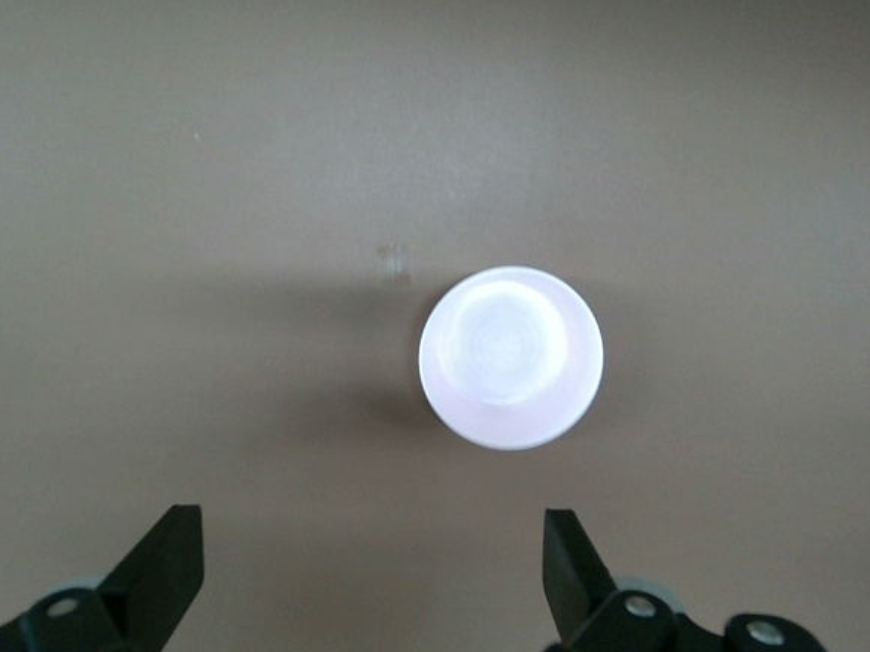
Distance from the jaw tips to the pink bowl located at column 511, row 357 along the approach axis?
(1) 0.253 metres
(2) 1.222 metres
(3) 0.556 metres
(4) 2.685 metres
(1)
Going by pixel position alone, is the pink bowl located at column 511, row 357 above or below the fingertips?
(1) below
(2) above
(2)
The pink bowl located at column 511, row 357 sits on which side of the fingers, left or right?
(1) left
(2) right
(2)
